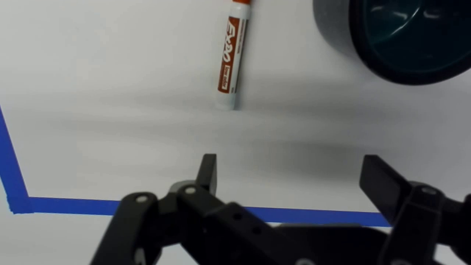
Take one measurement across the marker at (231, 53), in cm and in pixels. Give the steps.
Actual span ≈ 1.7 cm
Edges: (222, 52), (241, 55)
Apparent span = √((241 - 222)² + (55 - 52)²) = 19 px
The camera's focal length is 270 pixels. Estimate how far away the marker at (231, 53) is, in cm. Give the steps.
Distance from the camera = focal length × actual span / apparent span = 270 × 1.7 / 19 = 24.2 cm
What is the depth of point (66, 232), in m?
0.340
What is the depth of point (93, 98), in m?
0.260
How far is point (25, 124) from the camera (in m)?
0.271
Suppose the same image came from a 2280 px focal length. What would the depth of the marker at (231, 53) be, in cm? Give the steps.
Distance from the camera = focal length × actual span / apparent span = 2280 × 1.7 / 19 = 204.0 cm
